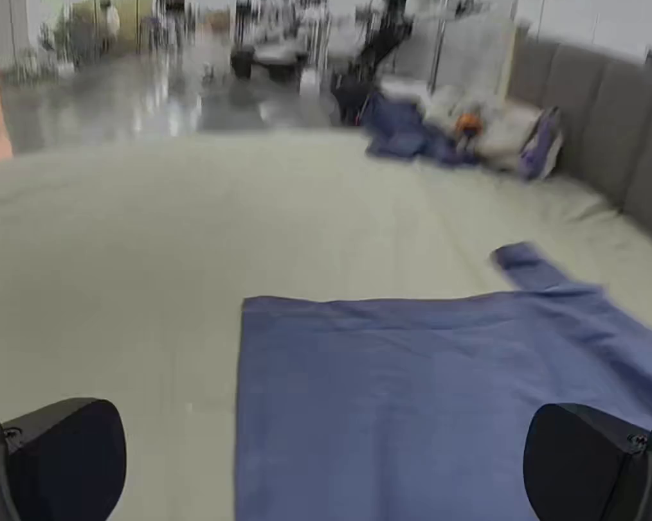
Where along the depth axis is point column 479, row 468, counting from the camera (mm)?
239 millimetres.
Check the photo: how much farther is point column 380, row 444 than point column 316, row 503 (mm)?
40 millimetres.
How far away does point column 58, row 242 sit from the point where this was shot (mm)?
413 millimetres.
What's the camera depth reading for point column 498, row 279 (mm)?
430 millimetres.
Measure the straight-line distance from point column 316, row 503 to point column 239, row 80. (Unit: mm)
4119 millimetres.
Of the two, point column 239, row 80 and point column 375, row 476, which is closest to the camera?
Point column 375, row 476.
